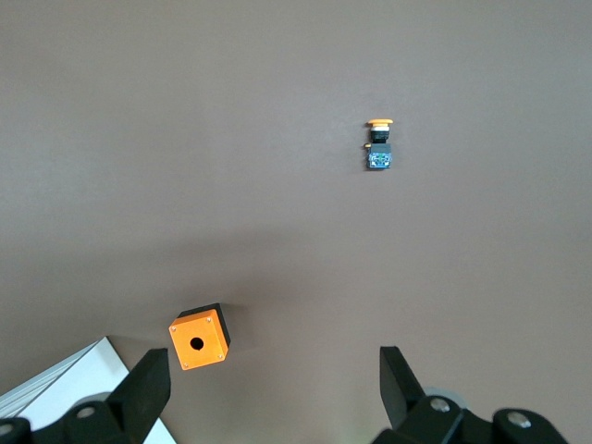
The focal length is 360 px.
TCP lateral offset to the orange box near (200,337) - 0.14m to the left.
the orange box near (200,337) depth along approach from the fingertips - 0.39m.
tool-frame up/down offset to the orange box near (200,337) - 0.17m down.
